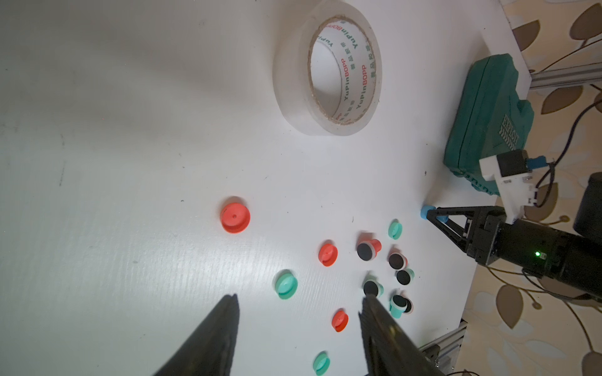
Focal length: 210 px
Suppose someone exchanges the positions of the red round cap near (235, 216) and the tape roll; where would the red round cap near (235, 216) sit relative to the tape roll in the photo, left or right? right
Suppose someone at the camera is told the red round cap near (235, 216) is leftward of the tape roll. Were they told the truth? yes
